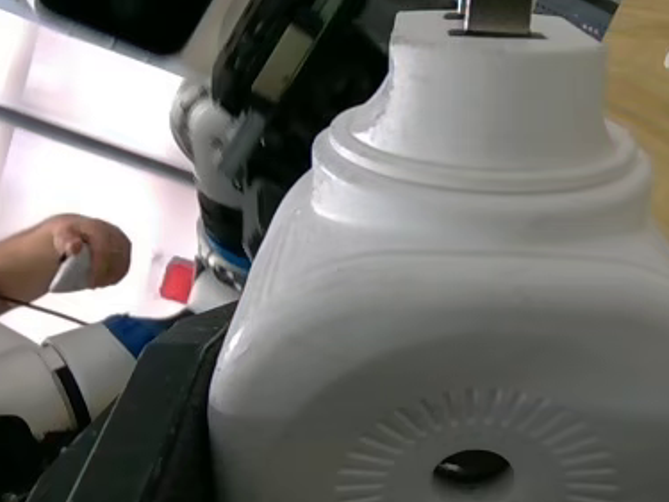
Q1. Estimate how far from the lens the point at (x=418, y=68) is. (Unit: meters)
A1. 0.067 meters

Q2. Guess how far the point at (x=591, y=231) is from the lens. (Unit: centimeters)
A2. 6.5 centimeters

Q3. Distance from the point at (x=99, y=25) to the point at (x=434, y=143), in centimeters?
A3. 12.5 centimeters

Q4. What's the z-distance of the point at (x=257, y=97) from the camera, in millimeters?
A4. 182 millimeters

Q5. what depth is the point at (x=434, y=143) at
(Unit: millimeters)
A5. 67 millimeters

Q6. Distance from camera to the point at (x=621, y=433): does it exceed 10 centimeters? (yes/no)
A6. No

